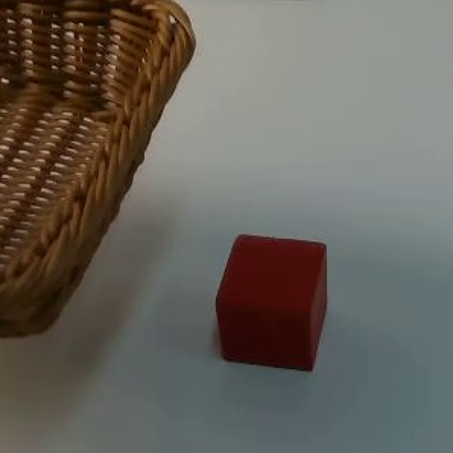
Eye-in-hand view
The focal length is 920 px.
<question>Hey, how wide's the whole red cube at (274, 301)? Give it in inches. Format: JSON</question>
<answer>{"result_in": 2.3}</answer>
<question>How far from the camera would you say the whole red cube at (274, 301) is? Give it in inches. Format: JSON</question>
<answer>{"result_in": 18.1}</answer>
